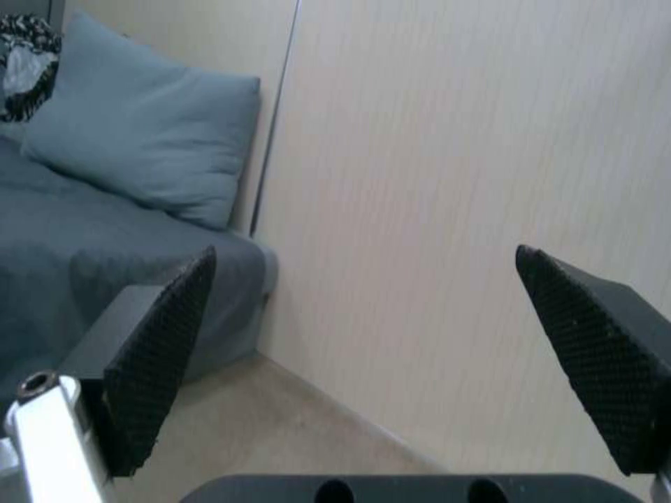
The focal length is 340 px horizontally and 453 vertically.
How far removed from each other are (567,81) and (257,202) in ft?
2.994

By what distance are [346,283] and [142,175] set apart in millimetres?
651

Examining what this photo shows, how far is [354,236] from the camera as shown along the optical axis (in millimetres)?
1028

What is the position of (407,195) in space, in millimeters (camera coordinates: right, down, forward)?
(204, -117, 959)

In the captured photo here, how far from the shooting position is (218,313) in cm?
90.1

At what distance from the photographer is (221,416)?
0.838 m

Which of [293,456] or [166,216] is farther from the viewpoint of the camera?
[166,216]

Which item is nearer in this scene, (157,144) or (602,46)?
(602,46)

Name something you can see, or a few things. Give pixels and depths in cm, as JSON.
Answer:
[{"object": "wall", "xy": [453, 174], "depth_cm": 90.7}]

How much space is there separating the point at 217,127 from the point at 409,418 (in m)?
0.899

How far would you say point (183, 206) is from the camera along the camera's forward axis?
3.365ft

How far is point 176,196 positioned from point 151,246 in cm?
32.7

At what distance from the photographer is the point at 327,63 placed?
1.054m

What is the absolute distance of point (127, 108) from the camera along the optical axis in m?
1.059

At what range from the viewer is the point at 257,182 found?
116.5 cm

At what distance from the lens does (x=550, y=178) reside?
814 mm

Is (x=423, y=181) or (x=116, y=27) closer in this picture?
(x=423, y=181)

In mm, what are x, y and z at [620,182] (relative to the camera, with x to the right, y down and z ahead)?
(640, -115, 756)
